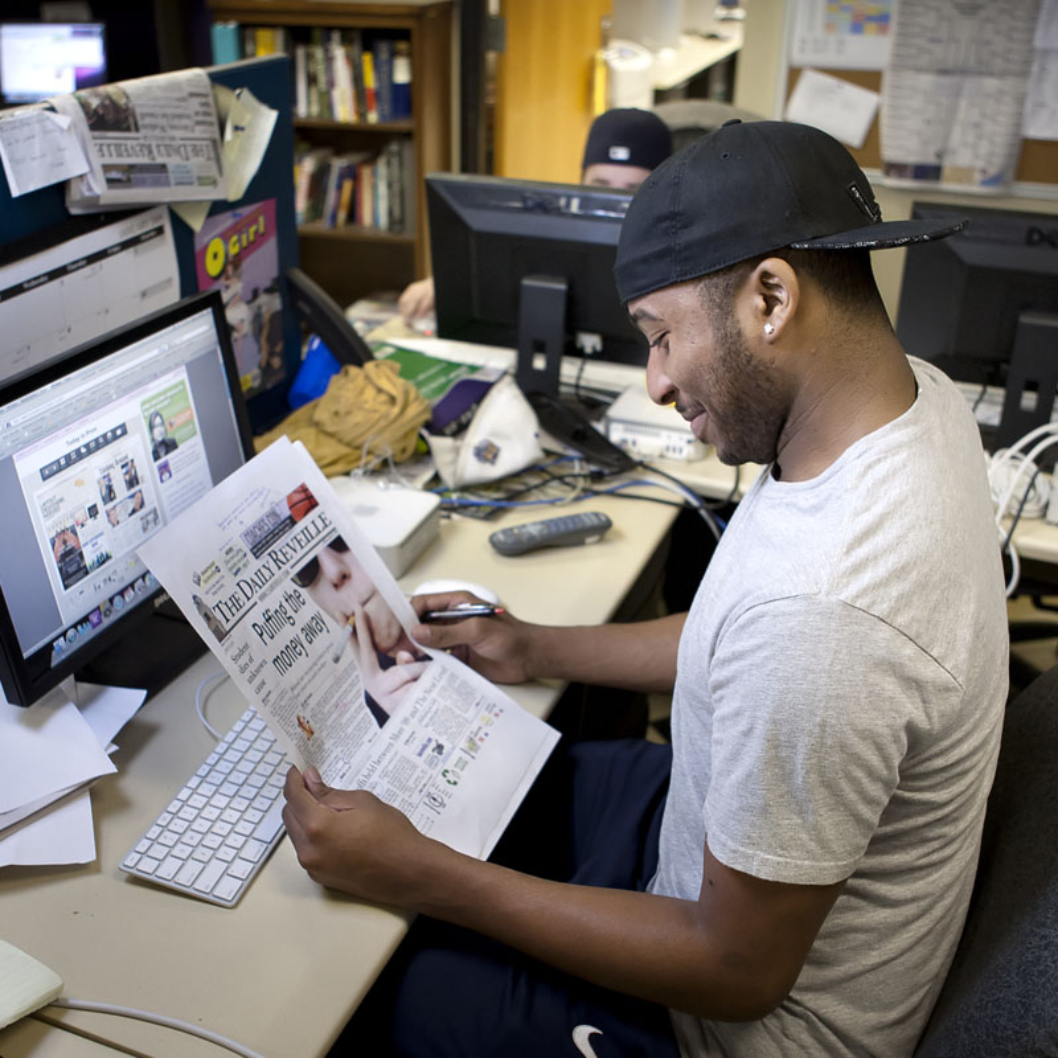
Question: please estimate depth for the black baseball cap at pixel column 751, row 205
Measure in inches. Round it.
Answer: 50

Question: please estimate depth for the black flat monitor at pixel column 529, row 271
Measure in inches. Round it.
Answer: 86

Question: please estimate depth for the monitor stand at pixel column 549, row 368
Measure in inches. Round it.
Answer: 87

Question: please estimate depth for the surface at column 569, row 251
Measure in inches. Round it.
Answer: 84

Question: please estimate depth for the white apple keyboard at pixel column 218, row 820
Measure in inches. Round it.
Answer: 56

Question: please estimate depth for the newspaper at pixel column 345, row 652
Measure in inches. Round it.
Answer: 60

